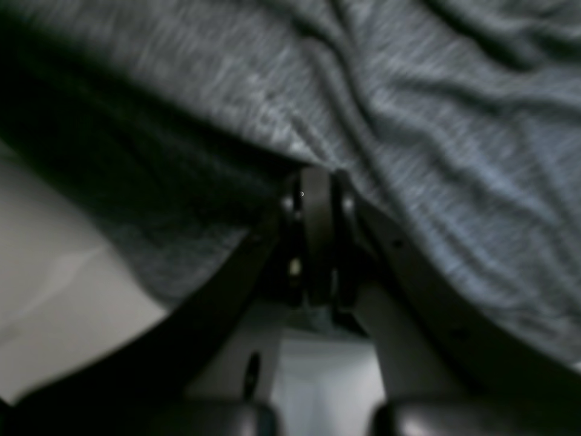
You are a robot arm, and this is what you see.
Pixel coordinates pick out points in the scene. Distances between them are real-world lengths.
straight-line distance point (433,66) to point (112,192) - 185 millimetres
range to point (433,66) - 191 millimetres
distance from camera to point (376,188) - 180 millimetres
range point (400,255) to point (520,221) - 163 millimetres
depth of point (112,192) - 157 millimetres
nearer to lens (point (160,290) / point (504,92)) - Point (160,290)
